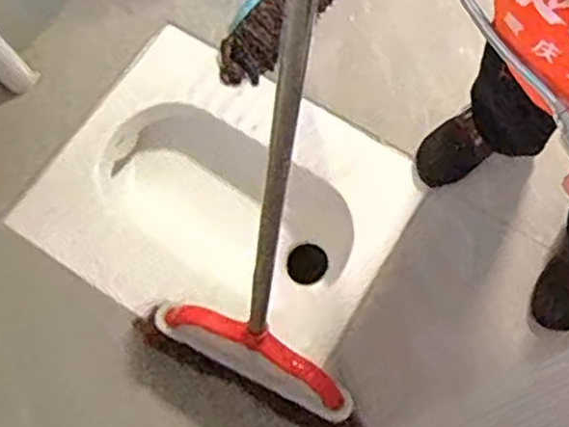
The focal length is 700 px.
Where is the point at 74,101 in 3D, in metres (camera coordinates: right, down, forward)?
(-0.369, -0.205, 1.309)

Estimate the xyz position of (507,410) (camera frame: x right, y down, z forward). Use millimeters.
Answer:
(322, 280, 1016)

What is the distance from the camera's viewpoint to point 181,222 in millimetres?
1278

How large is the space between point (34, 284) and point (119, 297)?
19.5 cm

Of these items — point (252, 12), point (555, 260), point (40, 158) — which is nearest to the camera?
point (555, 260)

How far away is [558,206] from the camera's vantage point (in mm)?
1069

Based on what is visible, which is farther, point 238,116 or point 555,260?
point 238,116

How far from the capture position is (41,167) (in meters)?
1.307

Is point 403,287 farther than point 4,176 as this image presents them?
No

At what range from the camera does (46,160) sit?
1.299m

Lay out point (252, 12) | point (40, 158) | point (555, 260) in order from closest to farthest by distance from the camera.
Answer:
point (555, 260), point (252, 12), point (40, 158)

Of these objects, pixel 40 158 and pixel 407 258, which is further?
pixel 40 158

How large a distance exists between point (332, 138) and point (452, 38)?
0.267 metres

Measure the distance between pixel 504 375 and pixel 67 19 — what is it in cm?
96.0

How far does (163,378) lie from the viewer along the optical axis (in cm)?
105.3

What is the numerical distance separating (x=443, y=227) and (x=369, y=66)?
0.295 metres

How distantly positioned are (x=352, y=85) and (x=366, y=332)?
396 mm

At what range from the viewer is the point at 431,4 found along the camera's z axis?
1.128m

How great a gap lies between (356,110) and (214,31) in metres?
0.324

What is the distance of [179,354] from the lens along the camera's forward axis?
1081 mm

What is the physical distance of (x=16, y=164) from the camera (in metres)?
1.291

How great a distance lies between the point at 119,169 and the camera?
1.323 metres

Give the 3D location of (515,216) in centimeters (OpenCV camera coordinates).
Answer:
(37.0, 0.6, 109.4)
